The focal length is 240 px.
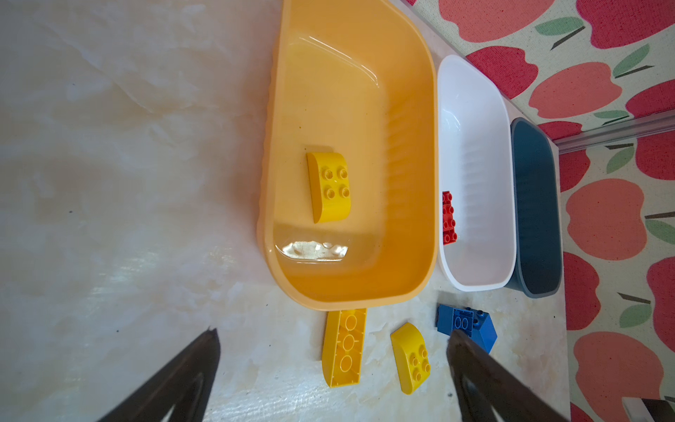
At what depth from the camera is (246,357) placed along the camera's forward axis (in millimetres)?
187

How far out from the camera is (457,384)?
0.286ft

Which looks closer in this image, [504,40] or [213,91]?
[213,91]

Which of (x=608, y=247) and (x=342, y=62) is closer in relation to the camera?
(x=342, y=62)

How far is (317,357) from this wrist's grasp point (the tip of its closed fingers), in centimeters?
15.0

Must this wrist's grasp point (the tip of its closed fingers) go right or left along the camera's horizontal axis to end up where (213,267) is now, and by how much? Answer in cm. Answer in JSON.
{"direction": "left", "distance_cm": 9.0}

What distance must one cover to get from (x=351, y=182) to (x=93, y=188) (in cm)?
20.0

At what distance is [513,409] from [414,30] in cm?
27.0

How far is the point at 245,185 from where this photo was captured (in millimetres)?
198

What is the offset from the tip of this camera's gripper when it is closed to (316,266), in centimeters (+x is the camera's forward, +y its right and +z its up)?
(12.9, -1.4, -0.2)

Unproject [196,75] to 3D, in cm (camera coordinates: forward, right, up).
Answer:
(18.6, -10.7, 9.6)

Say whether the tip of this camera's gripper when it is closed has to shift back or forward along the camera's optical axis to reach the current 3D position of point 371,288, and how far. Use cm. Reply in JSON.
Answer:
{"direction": "forward", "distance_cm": 10.6}

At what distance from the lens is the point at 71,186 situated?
0.471 ft

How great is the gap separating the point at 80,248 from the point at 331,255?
17.7 cm

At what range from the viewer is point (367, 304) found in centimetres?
17.2

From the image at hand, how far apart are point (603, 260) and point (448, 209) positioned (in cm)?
59.0

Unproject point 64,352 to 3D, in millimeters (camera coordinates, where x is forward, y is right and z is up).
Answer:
(136, -155, -79)

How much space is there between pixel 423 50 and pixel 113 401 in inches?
14.03

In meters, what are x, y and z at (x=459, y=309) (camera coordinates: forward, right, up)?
(0.304, 0.163, -0.125)

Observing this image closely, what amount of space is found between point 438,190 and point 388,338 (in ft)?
0.54

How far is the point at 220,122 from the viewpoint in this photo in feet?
0.63

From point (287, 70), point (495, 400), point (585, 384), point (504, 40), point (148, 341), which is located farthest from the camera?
point (585, 384)

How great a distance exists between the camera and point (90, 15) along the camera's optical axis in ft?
0.51

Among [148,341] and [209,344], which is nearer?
[209,344]

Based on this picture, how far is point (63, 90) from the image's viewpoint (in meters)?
0.14

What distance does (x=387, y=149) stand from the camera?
275 mm

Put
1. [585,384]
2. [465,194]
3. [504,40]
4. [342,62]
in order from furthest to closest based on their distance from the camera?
[585,384], [504,40], [465,194], [342,62]
